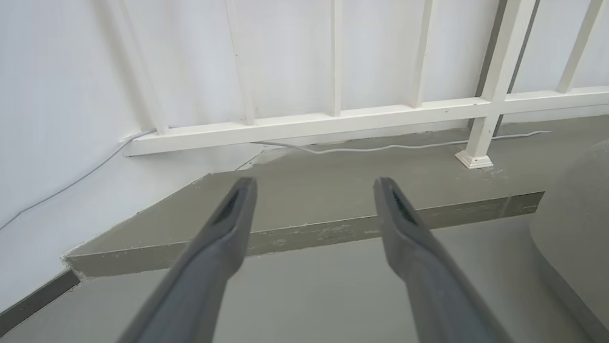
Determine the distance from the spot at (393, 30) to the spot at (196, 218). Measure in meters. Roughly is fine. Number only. 0.73
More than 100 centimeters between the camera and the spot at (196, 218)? Nope
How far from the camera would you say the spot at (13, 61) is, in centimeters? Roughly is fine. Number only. 45
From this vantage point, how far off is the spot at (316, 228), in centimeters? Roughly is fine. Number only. 67
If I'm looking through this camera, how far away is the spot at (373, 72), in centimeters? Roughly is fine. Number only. 89
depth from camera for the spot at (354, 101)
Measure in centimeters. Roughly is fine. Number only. 93
